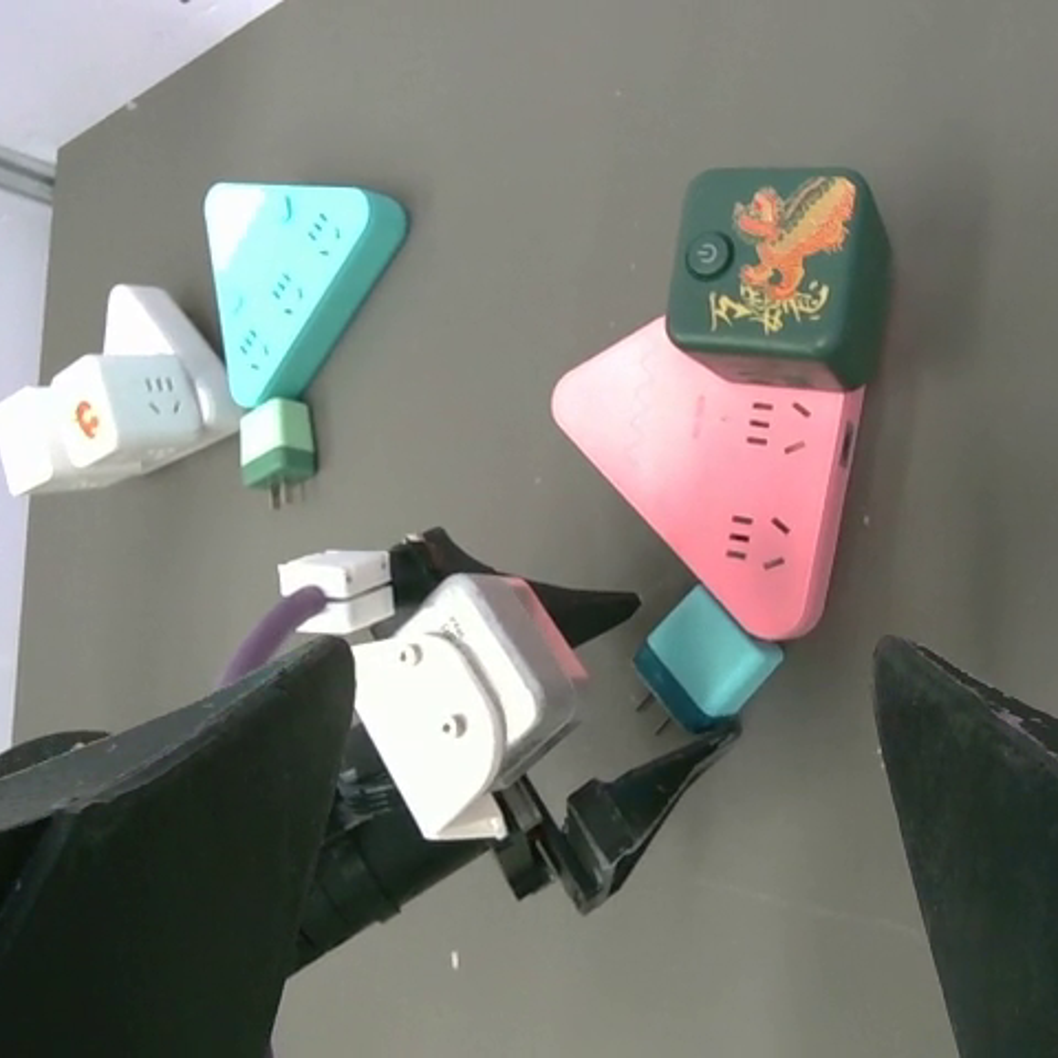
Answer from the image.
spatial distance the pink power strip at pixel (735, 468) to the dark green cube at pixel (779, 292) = 7.8 centimeters
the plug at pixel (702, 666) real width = 4.5 centimeters
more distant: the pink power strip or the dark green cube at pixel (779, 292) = the pink power strip
